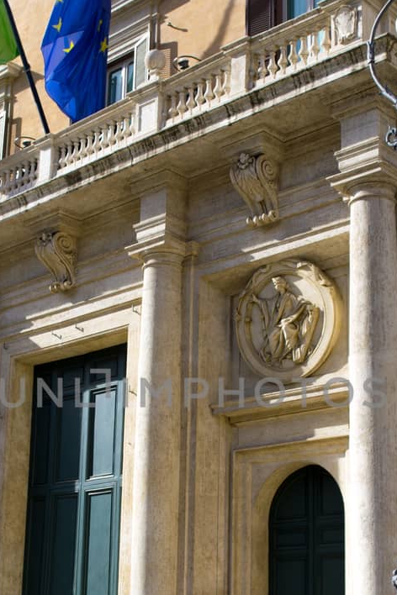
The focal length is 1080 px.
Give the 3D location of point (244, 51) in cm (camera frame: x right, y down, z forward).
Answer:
(57, -307, 1388)

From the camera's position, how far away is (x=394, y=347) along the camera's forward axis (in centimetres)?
1182

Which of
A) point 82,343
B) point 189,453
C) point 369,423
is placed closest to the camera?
point 369,423

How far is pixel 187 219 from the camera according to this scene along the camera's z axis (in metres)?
14.8

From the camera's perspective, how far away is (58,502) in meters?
16.3

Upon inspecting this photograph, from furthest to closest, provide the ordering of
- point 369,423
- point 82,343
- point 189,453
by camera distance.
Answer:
point 82,343, point 189,453, point 369,423

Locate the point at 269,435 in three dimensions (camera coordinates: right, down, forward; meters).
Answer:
(0.92, 1.78, 13.82)

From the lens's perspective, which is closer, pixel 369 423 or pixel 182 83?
pixel 369 423

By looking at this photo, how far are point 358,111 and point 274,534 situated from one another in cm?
546

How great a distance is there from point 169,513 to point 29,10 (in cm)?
1132

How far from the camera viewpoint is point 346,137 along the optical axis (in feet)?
41.9

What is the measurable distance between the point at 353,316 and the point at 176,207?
358 cm

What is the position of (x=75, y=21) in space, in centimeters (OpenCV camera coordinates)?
(-184, -410, 1653)

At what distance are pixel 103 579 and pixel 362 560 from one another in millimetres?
5346

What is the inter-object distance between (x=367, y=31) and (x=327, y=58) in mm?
570

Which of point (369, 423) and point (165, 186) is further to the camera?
point (165, 186)

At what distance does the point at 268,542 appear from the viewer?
13998 mm

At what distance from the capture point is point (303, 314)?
13580 mm

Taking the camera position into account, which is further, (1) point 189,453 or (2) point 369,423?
(1) point 189,453

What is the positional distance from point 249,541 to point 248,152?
494cm

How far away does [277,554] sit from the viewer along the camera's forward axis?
13855 mm

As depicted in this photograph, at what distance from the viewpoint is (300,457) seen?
44.5 feet

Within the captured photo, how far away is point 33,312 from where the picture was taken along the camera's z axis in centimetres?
1693
